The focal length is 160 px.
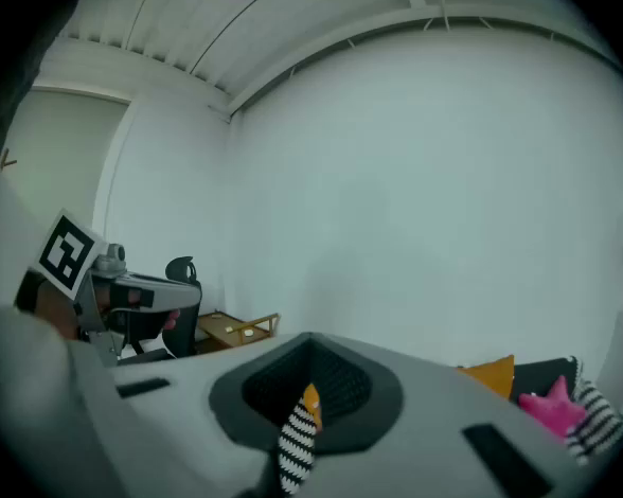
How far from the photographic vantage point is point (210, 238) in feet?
3.896

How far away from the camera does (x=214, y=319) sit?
991mm

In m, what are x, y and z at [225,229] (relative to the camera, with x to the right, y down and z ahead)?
(-0.710, -0.165, 1.246)

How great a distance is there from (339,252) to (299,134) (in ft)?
2.581

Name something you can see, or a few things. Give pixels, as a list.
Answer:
- orange pillow [490,376]
- star pillow [555,405]

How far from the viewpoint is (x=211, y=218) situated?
3.946ft

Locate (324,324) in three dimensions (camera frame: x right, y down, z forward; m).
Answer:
(0.063, 0.368, 0.736)

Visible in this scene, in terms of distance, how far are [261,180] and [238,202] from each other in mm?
267

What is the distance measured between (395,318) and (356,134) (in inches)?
34.80

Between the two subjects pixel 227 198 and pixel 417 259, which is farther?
pixel 227 198

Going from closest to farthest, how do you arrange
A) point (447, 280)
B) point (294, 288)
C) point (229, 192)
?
point (447, 280)
point (294, 288)
point (229, 192)

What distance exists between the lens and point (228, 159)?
1308mm

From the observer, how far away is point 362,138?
0.695 m

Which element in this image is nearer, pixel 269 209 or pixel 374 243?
pixel 374 243

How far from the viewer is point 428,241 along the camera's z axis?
0.531 meters

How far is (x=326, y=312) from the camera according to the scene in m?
0.735

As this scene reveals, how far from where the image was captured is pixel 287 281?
2.849 ft

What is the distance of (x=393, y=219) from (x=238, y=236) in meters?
1.006
